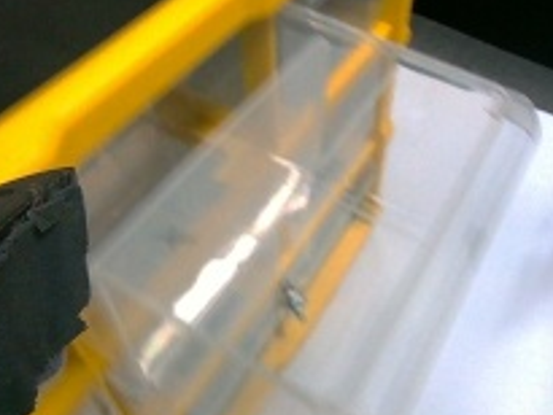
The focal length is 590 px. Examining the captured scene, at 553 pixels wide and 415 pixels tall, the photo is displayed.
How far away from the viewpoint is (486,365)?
43.0cm

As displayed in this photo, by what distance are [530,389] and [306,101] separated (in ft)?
1.04

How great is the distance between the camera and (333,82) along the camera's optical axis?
0.22 metres

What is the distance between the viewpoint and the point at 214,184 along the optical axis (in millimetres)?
182

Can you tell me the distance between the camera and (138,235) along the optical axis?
0.522 feet

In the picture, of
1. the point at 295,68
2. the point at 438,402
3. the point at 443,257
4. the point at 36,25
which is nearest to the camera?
the point at 443,257

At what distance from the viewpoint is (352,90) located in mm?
221

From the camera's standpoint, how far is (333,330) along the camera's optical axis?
1.479 ft

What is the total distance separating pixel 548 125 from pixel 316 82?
1.510ft

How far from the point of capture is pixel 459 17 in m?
1.46

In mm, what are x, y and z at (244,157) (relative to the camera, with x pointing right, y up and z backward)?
(-10, 16, -191)

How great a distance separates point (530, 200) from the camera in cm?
52.4

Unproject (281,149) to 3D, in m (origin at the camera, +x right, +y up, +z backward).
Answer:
(0.002, 0.021, -0.213)

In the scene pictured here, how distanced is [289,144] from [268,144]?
1.7 cm

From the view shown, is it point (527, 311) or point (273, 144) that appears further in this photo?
point (527, 311)

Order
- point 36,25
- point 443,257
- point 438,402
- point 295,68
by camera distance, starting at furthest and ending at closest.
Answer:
point 438,402 > point 295,68 > point 36,25 > point 443,257

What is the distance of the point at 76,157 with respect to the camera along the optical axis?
0.15 m

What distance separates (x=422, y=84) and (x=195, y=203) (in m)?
0.09

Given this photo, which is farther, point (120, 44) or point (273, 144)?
point (273, 144)

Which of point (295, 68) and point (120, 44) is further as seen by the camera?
point (295, 68)

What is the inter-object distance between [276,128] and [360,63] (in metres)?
0.04

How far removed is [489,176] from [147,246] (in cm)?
9.8

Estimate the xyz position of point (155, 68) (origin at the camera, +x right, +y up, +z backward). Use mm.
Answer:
(-34, 39, -165)
